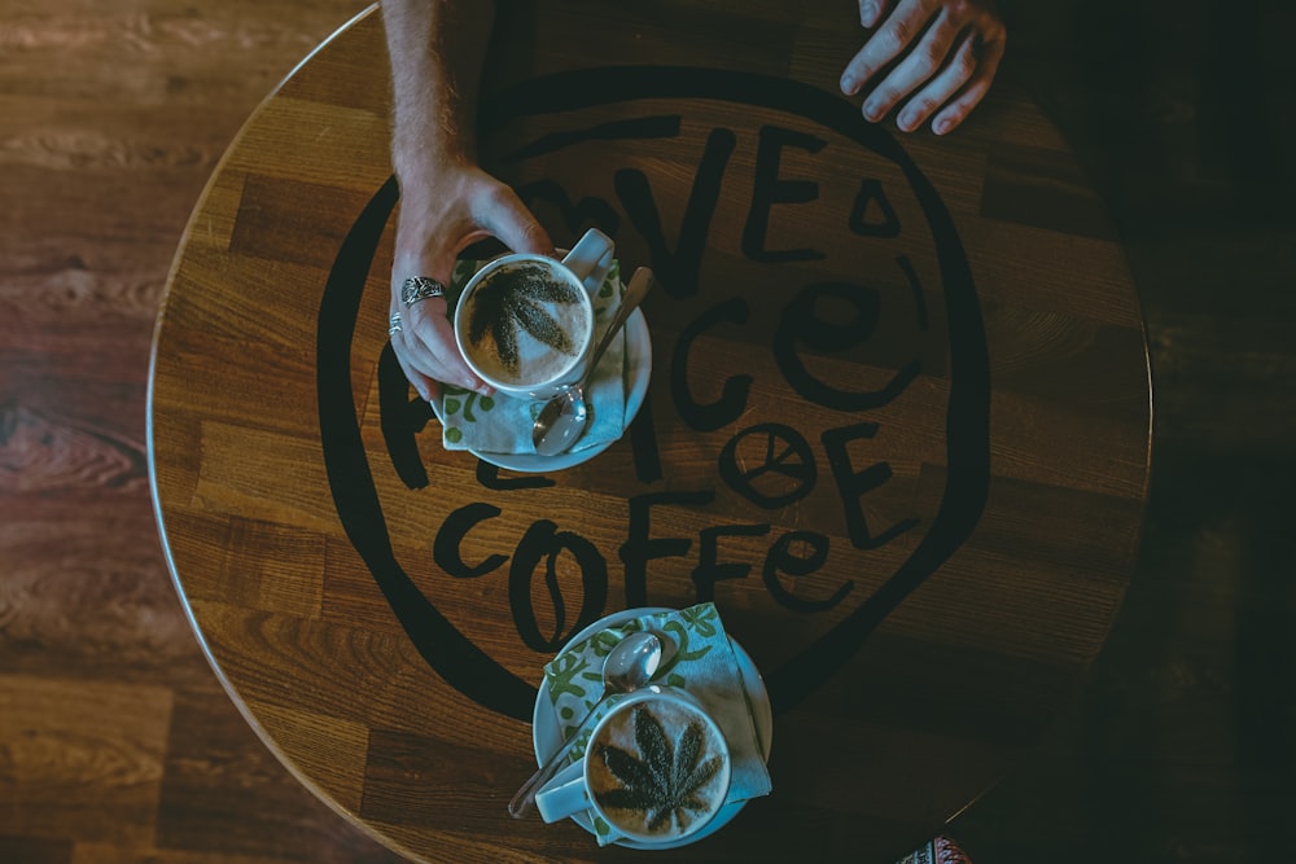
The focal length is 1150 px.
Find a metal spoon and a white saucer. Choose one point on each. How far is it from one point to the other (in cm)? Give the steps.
Metal spoon: pixel (572, 399), depth ≈ 72.4 cm
White saucer: pixel (555, 738), depth ≈ 71.6 cm
Offset in the image plane ≈ 21.2 cm
Depth offset = 72.4 - 71.6 = 0.8 cm
Distance = sqrt(offset in the image plane^2 + depth offset^2) = sqrt(21.2^2 + 0.8^2) = 21.2 cm
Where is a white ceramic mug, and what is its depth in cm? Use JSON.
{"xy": [647, 768], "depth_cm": 64.9}
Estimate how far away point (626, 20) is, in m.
0.798
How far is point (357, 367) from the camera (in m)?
0.765
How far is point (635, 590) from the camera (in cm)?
74.8
